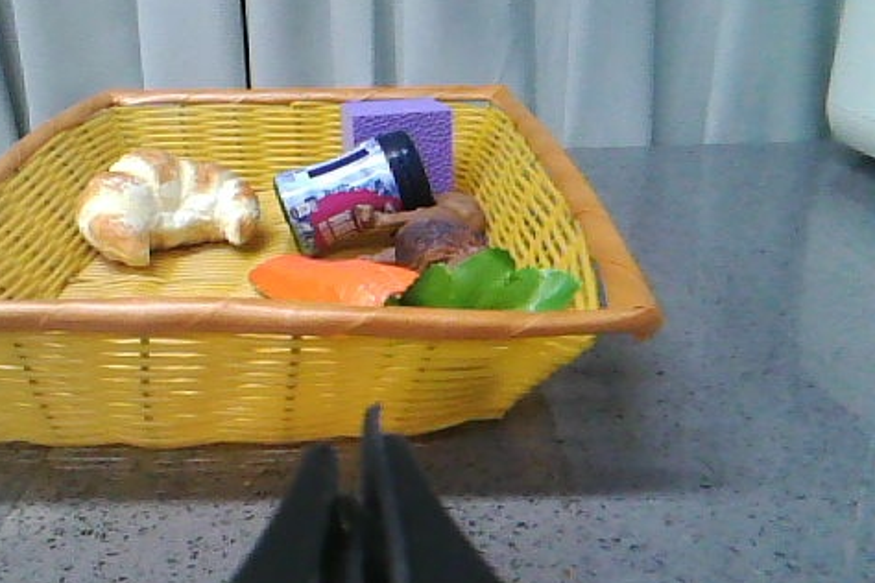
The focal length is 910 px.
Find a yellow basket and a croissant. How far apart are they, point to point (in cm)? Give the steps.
Yellow basket: pixel (196, 368), depth ≈ 27.5 cm
Croissant: pixel (167, 200), depth ≈ 49.8 cm
Gap in the image plane ≈ 8.4 cm
Depth gap = 49.8 - 27.5 = 22.3 cm
Total distance = √(gap in the image plane² + depth gap²) = √(8.4² + 22.3²) = 23.8 cm
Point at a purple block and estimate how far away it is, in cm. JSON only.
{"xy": [432, 137], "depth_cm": 52.6}
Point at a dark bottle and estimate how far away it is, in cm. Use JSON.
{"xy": [357, 189], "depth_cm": 47.5}
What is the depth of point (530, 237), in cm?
40.8
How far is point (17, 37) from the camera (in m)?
0.745
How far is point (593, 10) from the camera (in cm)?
71.2
